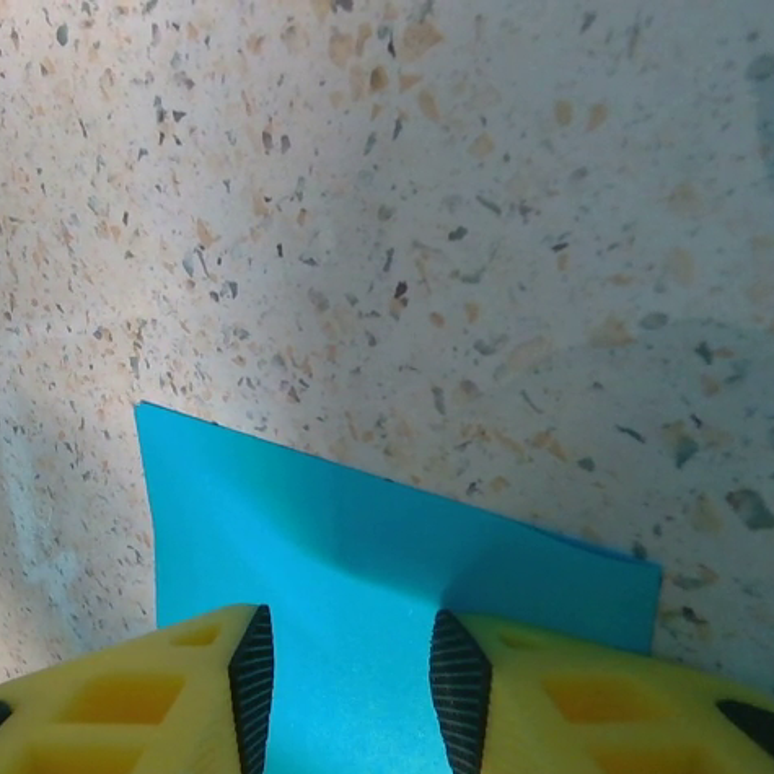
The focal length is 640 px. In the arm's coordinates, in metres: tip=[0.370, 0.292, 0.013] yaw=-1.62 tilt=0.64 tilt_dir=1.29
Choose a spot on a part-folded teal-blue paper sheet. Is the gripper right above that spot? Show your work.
Part-folded teal-blue paper sheet: at (354, 554)
Going straight down, the gripper lands at: (384, 612)
Offset right in the picture ≈ -0.005 m
Offset up in the picture ≈ 0.009 m
Picture right, in the arm's axes = (cos(yaw), sin(yaw)) = (cos(-1.62), sin(-1.62)) = (-0.049, -0.999)
Picture up, in the arm's axes = (-sin(yaw), cos(yaw)) = (0.999, -0.049)
Move = offset right × picture right + offset up × picture up = -0.005 × (-0.049, -0.999) + 0.009 × (0.999, -0.049) = (0.009, 0.005) m
Target = tip + move = (0.370, 0.292) + (0.009, 0.005) = (0.379, 0.297) m
Distance to move = √(0.009² + 0.005²) = 0.010 m
Lined up (within 0.02 m)? 0.010 < 0.02, so yes
